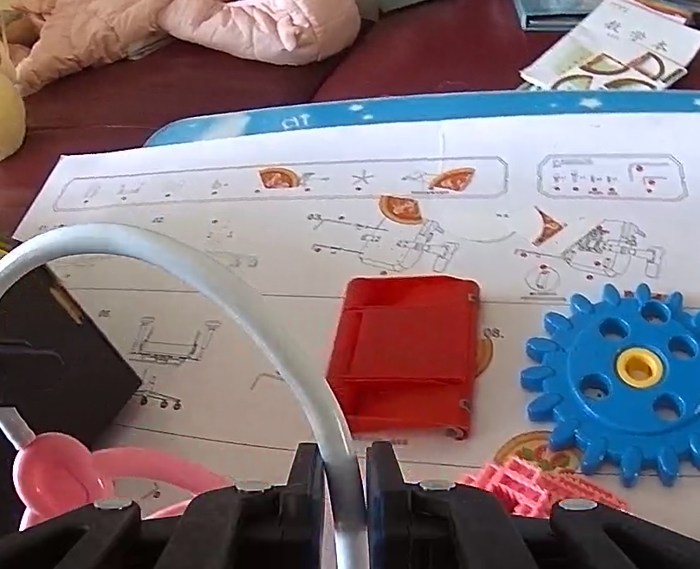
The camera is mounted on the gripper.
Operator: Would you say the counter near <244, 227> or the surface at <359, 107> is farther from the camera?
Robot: surface at <359, 107>
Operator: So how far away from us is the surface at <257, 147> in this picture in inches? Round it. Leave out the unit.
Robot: 21
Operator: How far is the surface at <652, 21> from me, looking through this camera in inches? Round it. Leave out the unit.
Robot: 23
